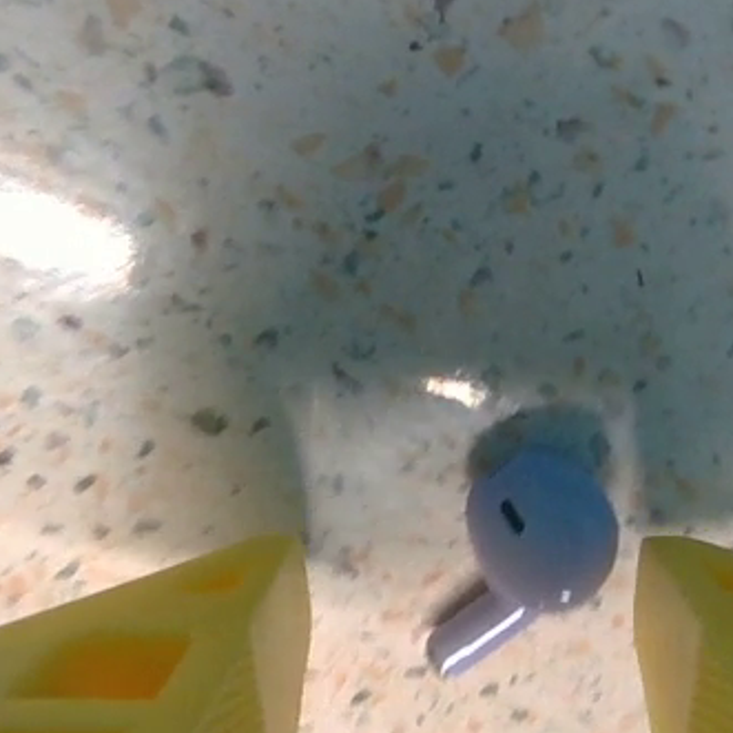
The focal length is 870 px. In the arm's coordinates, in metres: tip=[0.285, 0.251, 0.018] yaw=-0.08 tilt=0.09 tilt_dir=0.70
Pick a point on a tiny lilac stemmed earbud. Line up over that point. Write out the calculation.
Tiny lilac stemmed earbud: at (534, 532)
Spot straight below the gripper: (472, 578)
Error right in the picture ≈ 0.006 m
Error up in the picture ≈ 0.009 m
Picture right, in the arm's axes = (cos(yaw), sin(yaw)) = (cos(-0.08), sin(-0.08)) = (0.997, -0.080)
Picture up, in the arm's axes = (-sin(yaw), cos(yaw)) = (0.080, 0.997)
Move = error right * picture right + error up * picture up = 0.006 * (0.997, -0.080) + 0.009 * (0.080, 0.997) = (0.007, 0.008) m
New position = tip + move = (0.285, 0.251) + (0.007, 0.008) = (0.292, 0.259) m
Length of the move = sqrt(0.007^2 + 0.008^2) = 0.011 m
Lined up to begin with (within 0.02 m)? 0.011 < 0.02, so yes
